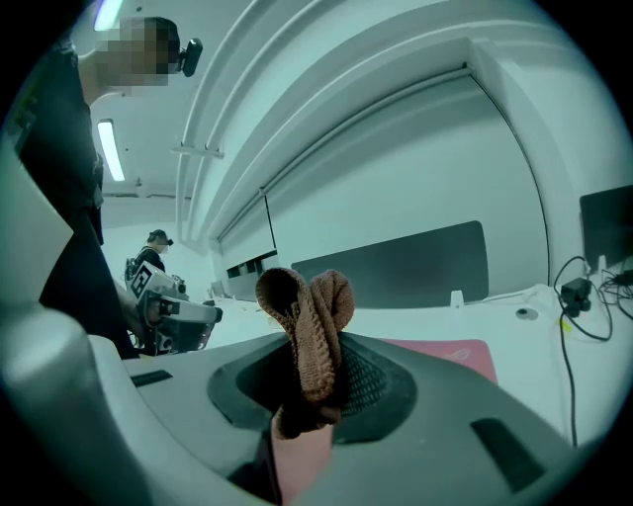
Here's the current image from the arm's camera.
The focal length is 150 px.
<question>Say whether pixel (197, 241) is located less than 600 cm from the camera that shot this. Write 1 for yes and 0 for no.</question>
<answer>1</answer>
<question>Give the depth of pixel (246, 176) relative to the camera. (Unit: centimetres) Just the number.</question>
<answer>119.6</answer>
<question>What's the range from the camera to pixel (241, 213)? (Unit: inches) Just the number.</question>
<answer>68.1</answer>
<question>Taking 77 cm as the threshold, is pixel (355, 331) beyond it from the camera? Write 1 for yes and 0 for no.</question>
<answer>0</answer>
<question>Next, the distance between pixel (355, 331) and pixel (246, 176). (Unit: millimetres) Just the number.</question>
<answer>1443</answer>
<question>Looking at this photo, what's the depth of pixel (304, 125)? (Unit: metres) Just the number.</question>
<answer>0.765</answer>
